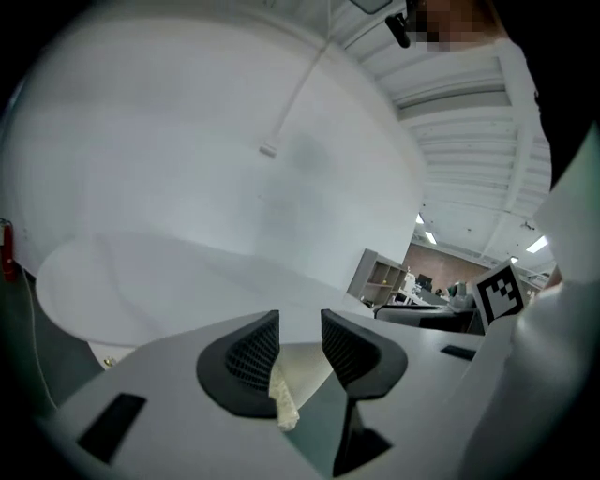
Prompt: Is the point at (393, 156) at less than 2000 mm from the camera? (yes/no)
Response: Yes.

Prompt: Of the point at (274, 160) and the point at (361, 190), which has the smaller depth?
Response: The point at (274, 160).

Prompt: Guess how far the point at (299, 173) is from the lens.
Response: Approx. 782 mm.

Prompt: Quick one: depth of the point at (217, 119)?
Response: Approx. 512 mm.

